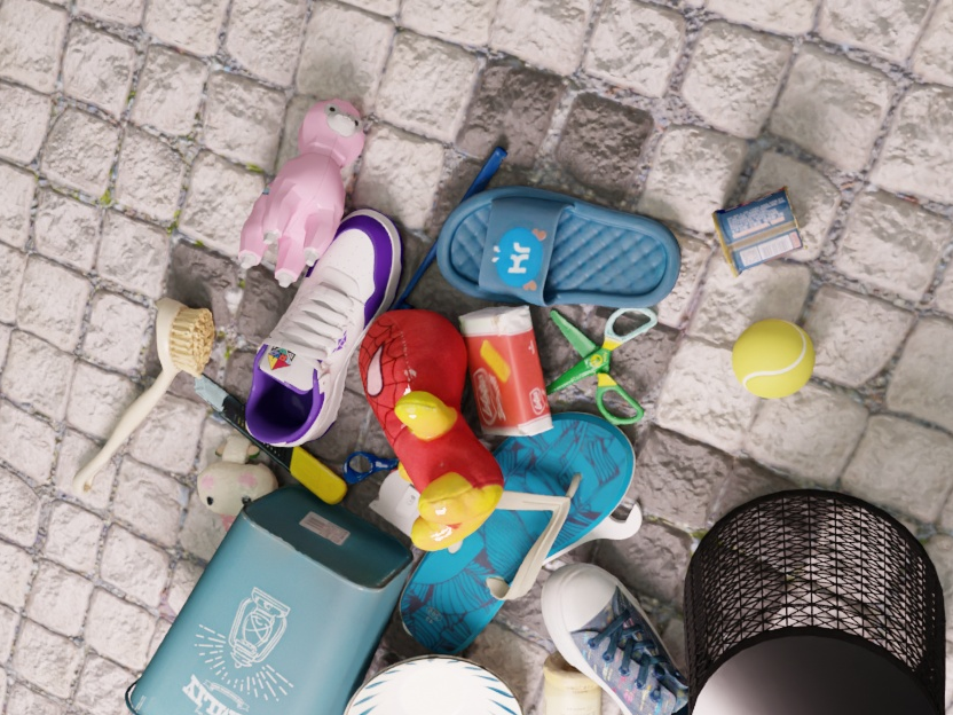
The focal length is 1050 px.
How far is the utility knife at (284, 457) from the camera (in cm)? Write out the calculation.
Edges: (194, 380), (343, 498)
Actual size across the view: about 19.2 cm
Apparent size = sqrt((343 - 194)^2 + (498 - 380)^2) = 190 px
Distance from the camera = focal length * actual size / apparent size = 1050 * 19.2 / 190 = 106.1 cm
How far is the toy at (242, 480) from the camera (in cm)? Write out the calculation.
Edges: (200, 500), (259, 452)
Actual size across the view: about 7.8 cm
Apparent size = sqrt((259 - 200)^2 + (500 - 452)^2) = 76 px
Distance from the camera = focal length * actual size / apparent size = 1050 * 7.8 / 76 = 107.8 cm
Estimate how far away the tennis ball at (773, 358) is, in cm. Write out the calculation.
Edges: (731, 358), (815, 358)
Actual size across the view: about 6.9 cm
Apparent size = 815 - 731 = 84 px
Distance from the camera = focal length * actual size / apparent size = 1050 * 6.9 / 84 = 86.2 cm
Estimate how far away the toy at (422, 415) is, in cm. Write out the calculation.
Edges: (392, 309), (459, 546)
Actual size across the view: about 21.9 cm
Apparent size = sqrt((459 - 392)^2 + (546 - 309)^2) = 246 px
Distance from the camera = focal length * actual size / apparent size = 1050 * 21.9 / 246 = 93.5 cm
